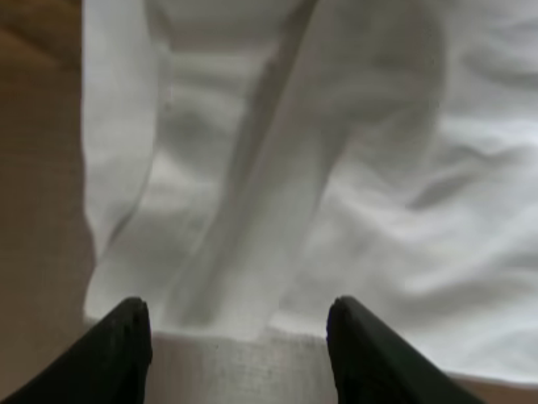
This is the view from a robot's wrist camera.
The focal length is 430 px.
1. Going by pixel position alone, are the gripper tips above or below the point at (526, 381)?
above
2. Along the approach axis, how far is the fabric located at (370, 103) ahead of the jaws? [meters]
0.056
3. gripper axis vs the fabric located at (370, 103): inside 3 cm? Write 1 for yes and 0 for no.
0
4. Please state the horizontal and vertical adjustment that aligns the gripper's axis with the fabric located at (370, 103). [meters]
0.041 right and 0.032 up
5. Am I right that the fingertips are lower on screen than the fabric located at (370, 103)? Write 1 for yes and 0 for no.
1
